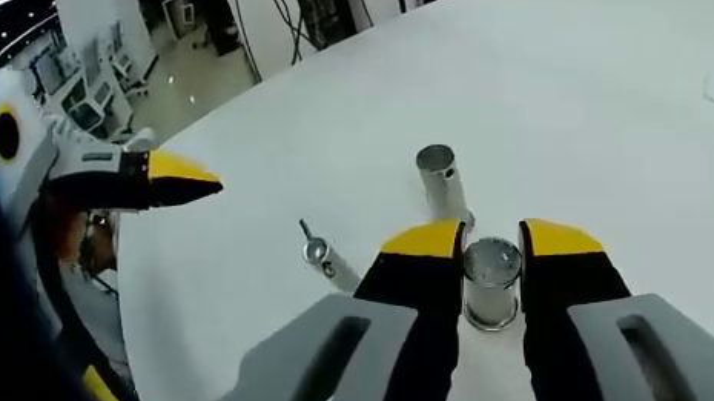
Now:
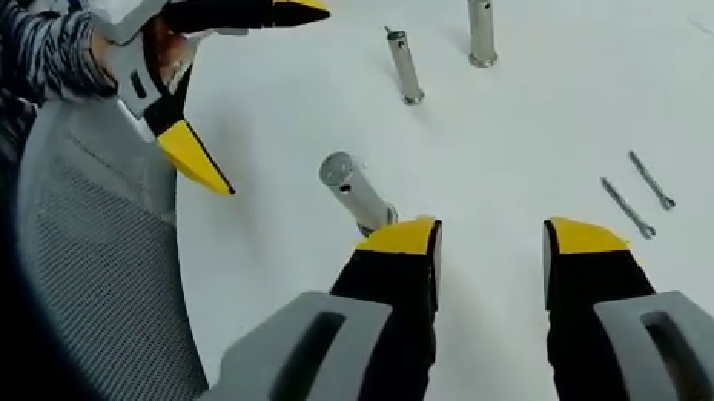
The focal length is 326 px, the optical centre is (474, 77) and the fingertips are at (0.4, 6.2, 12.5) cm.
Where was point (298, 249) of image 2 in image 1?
out of view
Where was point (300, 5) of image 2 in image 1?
[180, 179]
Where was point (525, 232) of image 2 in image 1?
out of view
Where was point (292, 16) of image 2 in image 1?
[178, 191]
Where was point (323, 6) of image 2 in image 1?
[210, 177]
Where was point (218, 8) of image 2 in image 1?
[98, 184]
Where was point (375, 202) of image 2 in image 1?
out of view
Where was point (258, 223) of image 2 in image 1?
out of view
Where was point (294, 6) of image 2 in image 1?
[174, 181]
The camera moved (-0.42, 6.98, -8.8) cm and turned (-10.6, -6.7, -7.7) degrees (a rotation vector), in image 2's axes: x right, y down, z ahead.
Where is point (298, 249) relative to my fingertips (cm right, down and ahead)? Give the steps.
Same point in image 1: out of view, so can't triangulate
Depth ≈ 16.4 cm
Right of the camera ≈ -11.2 cm
Down from the camera ≈ 10.9 cm
Offset = (right, down, depth) - fingertips = (-11.2, 10.9, 16.4) - (0.4, 6.2, 12.5) = (-11.6, 4.7, 3.9) cm
Would the fingertips close on that exact spot? no
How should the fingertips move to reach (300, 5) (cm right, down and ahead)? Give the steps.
Same point in image 1: (180, 179)
Lens distortion: too large to triangulate
Depth ≈ 21.5 cm
Right of the camera ≈ -13.1 cm
Down from the camera ≈ -5.4 cm
Offset = (right, down, depth) - fingertips = (-13.1, -5.4, 21.5) - (0.4, 6.2, 12.5) = (-13.5, -11.6, 9.0) cm
Would the fingertips close on that exact spot? no
